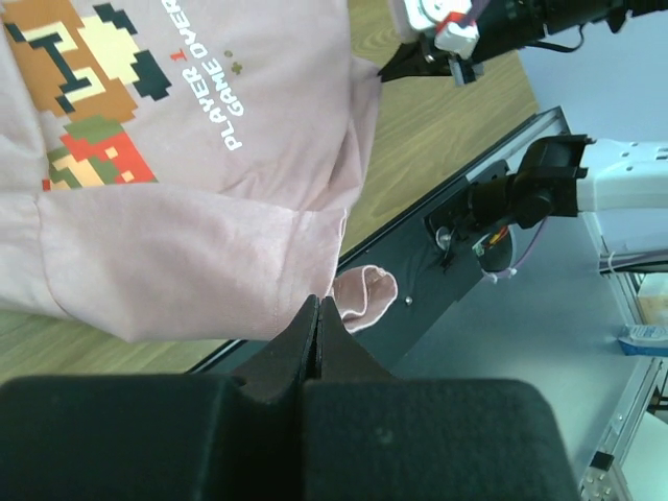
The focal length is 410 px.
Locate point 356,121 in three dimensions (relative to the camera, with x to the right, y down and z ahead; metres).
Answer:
(0.021, -0.144, 0.440)

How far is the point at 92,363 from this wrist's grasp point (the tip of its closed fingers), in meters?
0.229

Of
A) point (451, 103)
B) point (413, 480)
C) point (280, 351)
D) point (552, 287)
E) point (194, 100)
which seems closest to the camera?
point (413, 480)

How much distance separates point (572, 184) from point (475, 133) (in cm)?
19.8

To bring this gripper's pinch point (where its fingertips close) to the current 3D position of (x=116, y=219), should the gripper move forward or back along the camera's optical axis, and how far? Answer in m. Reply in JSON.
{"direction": "forward", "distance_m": 0.108}

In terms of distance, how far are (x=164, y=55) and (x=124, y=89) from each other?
47 millimetres

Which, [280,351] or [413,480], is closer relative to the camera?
[413,480]

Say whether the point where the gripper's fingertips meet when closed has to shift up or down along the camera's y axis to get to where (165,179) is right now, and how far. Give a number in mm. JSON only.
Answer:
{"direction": "up", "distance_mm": 81}

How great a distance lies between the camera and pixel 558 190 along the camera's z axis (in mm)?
426

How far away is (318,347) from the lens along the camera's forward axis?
0.319 feet

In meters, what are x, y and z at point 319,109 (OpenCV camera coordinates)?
(-0.017, -0.150, 0.419)

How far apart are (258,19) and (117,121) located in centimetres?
17.7

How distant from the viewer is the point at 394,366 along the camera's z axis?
17.61 inches

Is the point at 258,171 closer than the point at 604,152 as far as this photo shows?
Yes

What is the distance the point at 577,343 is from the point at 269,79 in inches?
24.50

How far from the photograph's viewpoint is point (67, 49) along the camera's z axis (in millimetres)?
303

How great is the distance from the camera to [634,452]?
730 millimetres

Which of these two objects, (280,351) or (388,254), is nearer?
(280,351)

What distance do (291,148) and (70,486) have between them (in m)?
0.390

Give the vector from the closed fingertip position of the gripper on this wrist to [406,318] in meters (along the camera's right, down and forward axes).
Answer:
(0.085, 0.053, 0.315)

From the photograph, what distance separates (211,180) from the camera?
353 mm

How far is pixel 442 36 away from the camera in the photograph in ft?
0.863

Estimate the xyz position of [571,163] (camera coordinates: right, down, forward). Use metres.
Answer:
(0.247, -0.097, 0.426)

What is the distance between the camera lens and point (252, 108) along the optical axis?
0.383m

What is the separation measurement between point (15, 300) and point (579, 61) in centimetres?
79.0

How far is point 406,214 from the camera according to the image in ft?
1.593

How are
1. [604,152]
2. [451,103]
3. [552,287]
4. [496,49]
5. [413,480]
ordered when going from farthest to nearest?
1. [552,287]
2. [451,103]
3. [604,152]
4. [496,49]
5. [413,480]
